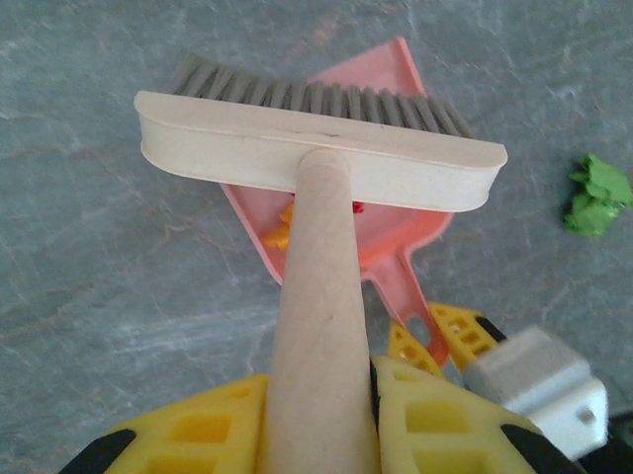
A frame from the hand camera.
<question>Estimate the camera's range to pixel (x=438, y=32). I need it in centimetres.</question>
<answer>25.7</answer>
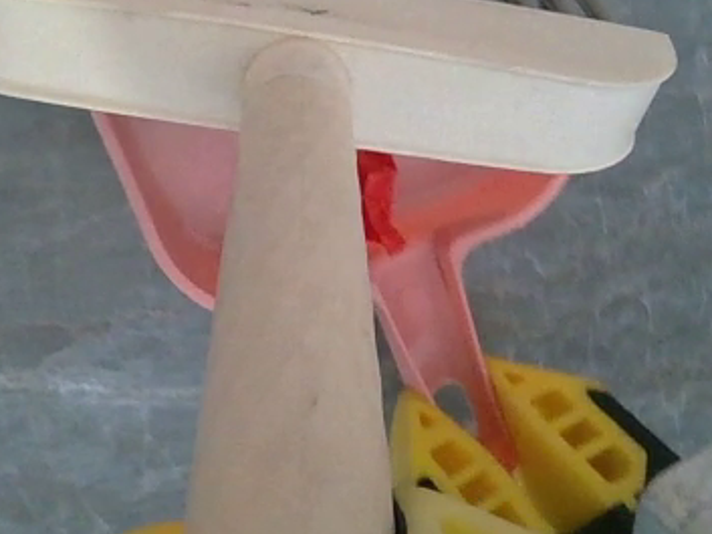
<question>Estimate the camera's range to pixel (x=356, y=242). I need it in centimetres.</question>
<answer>11.1</answer>
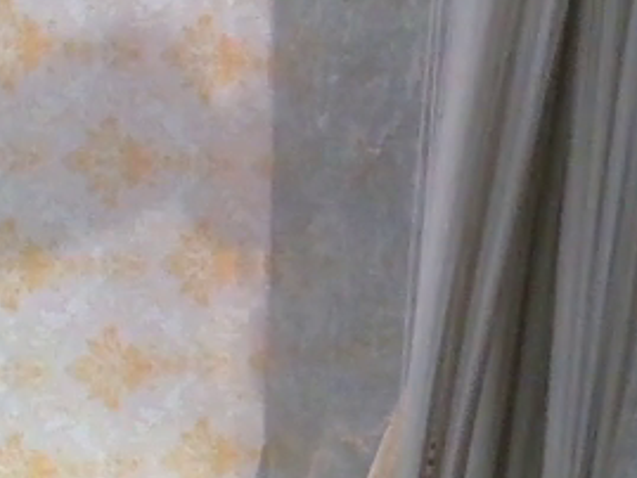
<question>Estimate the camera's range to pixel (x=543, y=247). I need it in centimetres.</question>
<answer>6.3</answer>
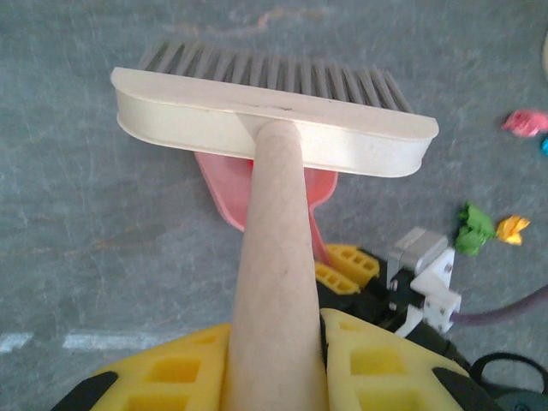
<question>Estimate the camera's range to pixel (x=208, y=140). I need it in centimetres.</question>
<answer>15.1</answer>
